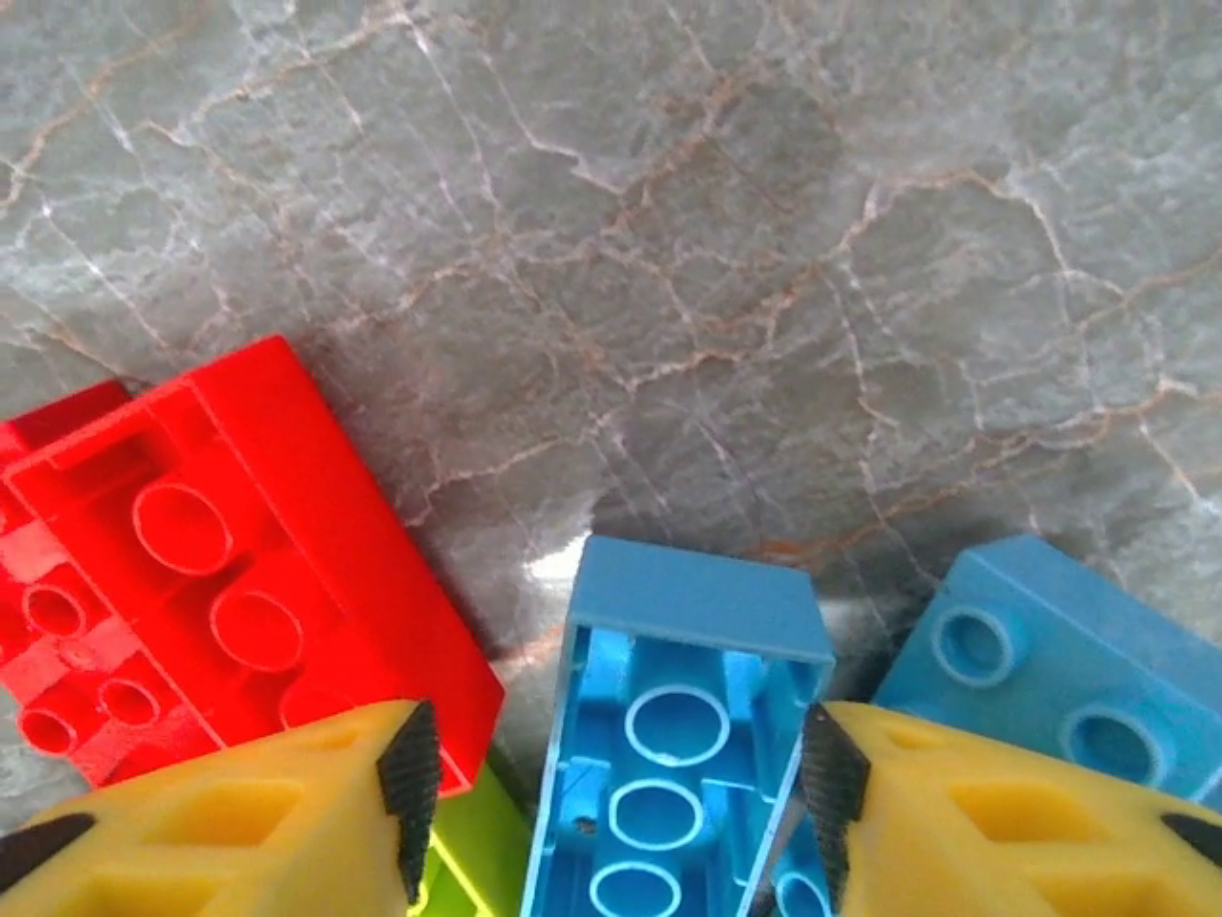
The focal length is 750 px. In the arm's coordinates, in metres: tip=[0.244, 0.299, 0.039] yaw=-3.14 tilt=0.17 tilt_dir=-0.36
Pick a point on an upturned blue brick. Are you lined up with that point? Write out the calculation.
Upturned blue brick: pixel (678, 746)
Going straight down, the gripper lands at: (621, 733)
Gap right in the image ≈ 0.007 m
Gap up in the image ≈ 0.000 m
Image right, in the arm's axes = (cos(yaw), sin(yaw)) = (cos(-3.14), sin(-3.14)) = (-1.000, -0.002)
Image up, in the arm's axes = (-sin(yaw), cos(yaw)) = (0.002, -1.000)
Move = gap right * image right + gap up * image up = 0.007 * (-1.000, -0.002) + 0.000 * (0.002, -1.000) = (-0.007, 0.000) m
New position = tip + move = (0.244, 0.299) + (-0.007, 0.000) = (0.237, 0.299) m
Distance to move = sqrt((-0.007)^2 + 0.000^2) = 0.007 m
Lined up (within 0.02 m)? 0.007 < 0.02, so yes
